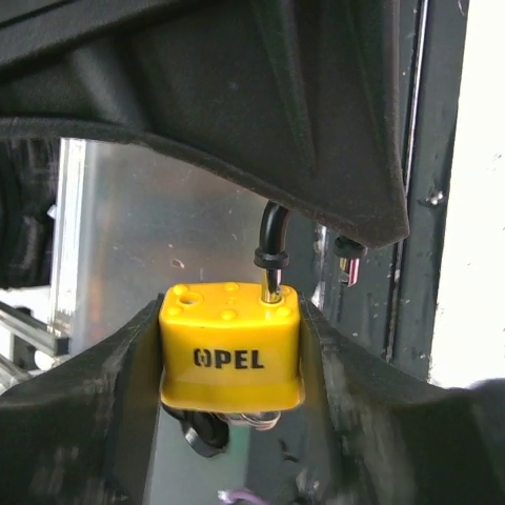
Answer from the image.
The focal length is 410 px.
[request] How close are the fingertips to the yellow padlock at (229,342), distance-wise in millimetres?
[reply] 27 mm
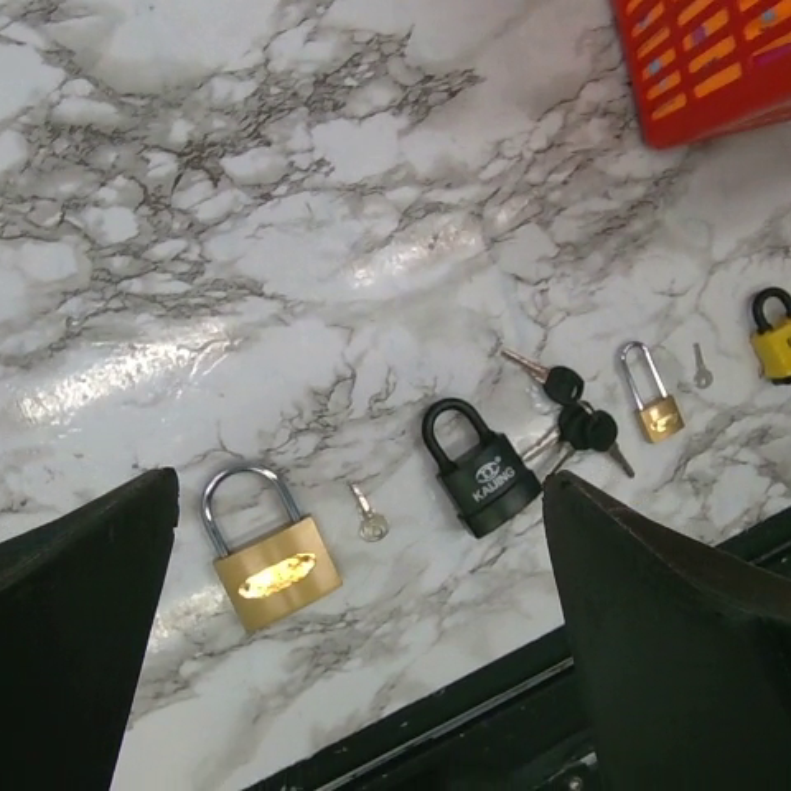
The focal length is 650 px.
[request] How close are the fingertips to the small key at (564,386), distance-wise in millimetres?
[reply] 325 mm
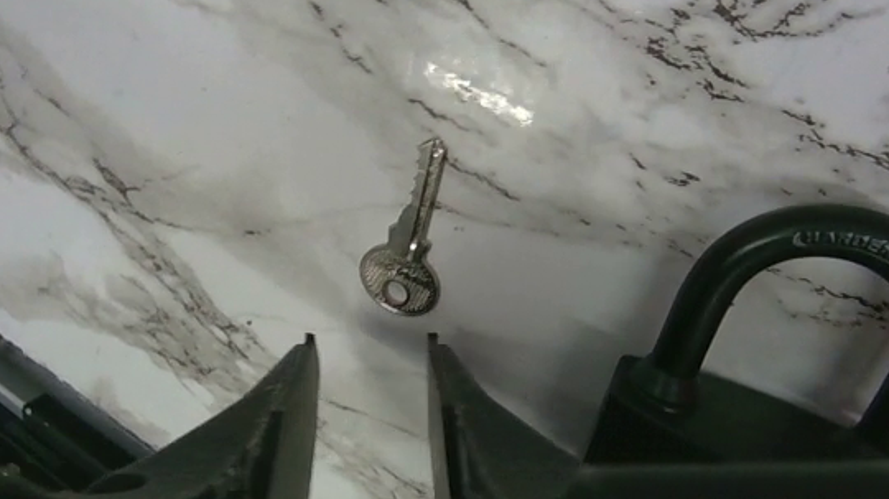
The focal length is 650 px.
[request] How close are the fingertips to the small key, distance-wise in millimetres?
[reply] 21 mm
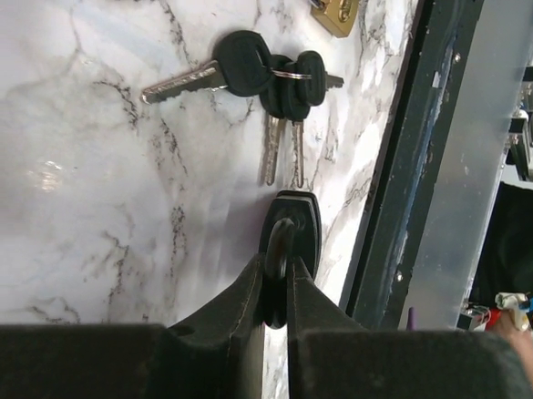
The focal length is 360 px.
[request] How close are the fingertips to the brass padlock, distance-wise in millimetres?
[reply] 140 mm
